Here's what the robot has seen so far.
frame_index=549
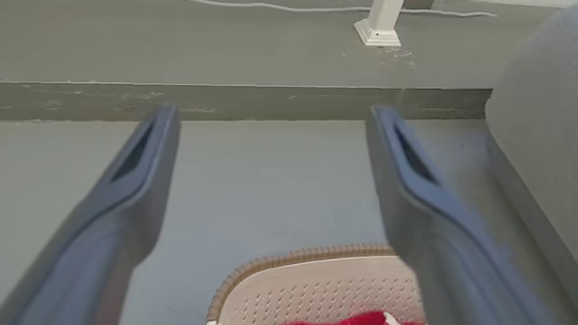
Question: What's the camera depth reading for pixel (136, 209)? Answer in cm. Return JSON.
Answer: {"answer_cm": 8.1}

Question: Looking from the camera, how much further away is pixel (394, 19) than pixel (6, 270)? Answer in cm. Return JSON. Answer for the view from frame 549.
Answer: {"answer_cm": 31.1}

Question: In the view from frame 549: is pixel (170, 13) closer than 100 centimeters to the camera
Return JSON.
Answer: {"answer": true}

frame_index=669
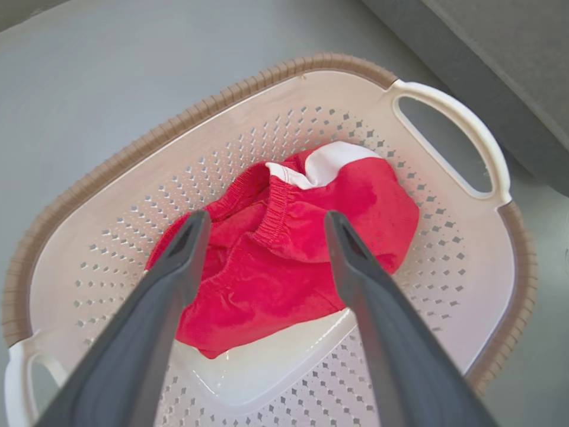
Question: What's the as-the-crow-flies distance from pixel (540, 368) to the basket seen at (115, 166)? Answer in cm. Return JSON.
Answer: {"answer_cm": 48.8}

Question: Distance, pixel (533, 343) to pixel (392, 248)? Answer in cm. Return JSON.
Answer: {"answer_cm": 28.0}

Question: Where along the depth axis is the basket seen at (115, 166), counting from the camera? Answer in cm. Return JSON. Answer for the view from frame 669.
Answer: {"answer_cm": 15.4}

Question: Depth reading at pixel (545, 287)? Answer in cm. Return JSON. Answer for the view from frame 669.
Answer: {"answer_cm": 38.0}

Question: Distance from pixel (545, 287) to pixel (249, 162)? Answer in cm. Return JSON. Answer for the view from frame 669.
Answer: {"answer_cm": 40.3}

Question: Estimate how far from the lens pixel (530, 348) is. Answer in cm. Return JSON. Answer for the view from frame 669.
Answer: {"answer_cm": 35.5}

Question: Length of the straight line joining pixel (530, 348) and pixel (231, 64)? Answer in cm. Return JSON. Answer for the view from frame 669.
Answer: {"answer_cm": 49.9}

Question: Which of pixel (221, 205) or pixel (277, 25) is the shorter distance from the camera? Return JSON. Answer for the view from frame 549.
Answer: {"answer": "pixel (221, 205)"}

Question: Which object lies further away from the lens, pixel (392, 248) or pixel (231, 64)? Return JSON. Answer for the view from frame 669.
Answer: {"answer": "pixel (231, 64)"}

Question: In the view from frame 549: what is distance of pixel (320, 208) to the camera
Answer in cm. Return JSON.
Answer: {"answer_cm": 68.4}

